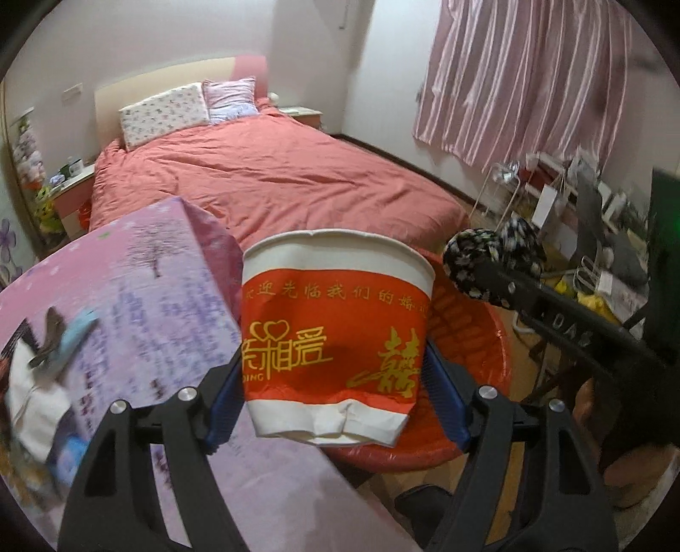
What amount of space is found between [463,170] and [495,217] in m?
0.520

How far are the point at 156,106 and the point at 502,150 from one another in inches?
102.13

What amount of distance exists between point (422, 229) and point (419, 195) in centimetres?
21.8

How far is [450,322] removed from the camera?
1.136ft

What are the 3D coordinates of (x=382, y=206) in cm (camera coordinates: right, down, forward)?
(15.1, -24.8, 88.5)

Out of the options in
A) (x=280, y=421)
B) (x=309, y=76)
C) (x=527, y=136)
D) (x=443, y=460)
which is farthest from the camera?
(x=309, y=76)

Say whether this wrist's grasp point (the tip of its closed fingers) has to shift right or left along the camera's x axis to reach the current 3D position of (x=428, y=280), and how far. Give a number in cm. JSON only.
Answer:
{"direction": "right", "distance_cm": 3.9}

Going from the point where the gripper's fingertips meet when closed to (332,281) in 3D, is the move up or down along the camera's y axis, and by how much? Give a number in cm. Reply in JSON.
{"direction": "up", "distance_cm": 3.3}

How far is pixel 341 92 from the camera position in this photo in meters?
2.411

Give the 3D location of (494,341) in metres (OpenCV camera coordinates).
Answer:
(0.183, 0.075, 0.262)

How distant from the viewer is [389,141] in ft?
8.051

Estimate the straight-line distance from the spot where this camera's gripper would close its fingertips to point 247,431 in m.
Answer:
0.111

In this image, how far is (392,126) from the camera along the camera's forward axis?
2.340 metres

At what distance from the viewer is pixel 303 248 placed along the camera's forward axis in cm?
9.6

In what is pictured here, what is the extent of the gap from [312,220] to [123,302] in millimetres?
619

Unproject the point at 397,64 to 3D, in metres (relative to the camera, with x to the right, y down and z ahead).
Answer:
(0.573, -2.104, 1.891)

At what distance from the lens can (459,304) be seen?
1.067ft

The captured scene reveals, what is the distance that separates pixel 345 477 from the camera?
16.5cm

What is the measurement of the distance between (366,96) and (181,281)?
9.579ft

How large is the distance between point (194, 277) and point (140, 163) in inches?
54.93

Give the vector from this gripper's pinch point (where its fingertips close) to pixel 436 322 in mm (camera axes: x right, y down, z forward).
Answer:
(147, 34, 239)

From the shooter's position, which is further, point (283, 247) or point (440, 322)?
point (440, 322)

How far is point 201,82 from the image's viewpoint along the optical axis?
1.381m

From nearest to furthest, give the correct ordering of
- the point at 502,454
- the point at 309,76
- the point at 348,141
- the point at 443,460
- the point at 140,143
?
1. the point at 502,454
2. the point at 443,460
3. the point at 140,143
4. the point at 309,76
5. the point at 348,141

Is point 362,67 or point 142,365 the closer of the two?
point 142,365

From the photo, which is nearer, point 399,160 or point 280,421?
point 280,421

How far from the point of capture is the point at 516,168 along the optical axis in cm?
137.8
